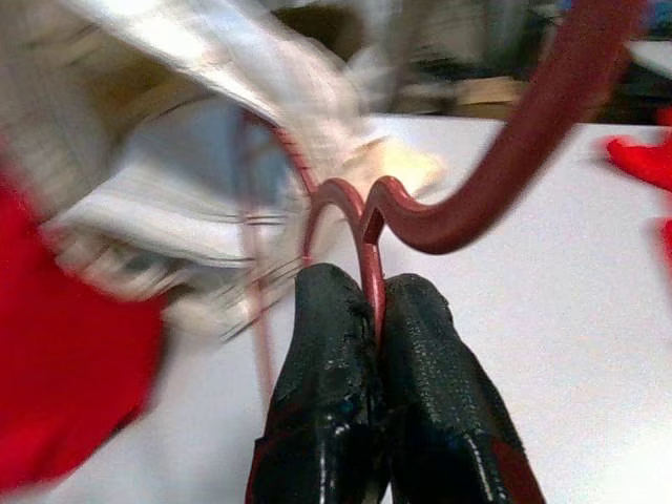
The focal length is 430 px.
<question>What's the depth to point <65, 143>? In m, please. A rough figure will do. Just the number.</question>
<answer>0.25</answer>
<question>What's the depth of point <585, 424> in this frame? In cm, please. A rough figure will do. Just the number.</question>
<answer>22</answer>
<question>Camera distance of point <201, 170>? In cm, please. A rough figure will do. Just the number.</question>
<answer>26</answer>
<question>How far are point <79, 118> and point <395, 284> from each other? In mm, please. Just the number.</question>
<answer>250</answer>
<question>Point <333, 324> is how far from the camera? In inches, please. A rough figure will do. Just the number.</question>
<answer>3</answer>
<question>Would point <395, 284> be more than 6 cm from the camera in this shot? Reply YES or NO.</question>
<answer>YES</answer>
